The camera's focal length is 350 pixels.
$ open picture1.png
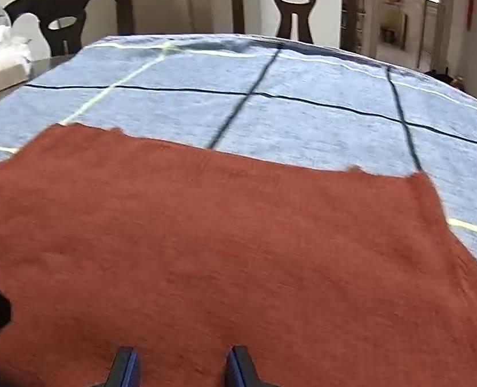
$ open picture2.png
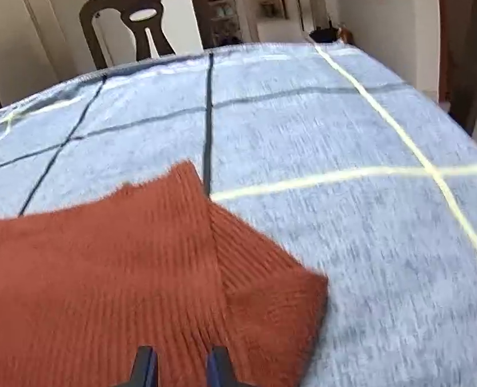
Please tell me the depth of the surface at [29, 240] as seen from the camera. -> About 8.4 inches.
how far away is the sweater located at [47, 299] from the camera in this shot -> About 6.3 inches.
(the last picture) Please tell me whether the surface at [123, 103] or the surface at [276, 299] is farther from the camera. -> The surface at [123, 103].
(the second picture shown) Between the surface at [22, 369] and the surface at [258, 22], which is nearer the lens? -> The surface at [22, 369].
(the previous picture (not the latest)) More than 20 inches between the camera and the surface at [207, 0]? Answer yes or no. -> Yes.
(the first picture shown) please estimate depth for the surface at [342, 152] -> About 10.7 inches.
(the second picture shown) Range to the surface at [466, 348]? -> About 4.7 inches.
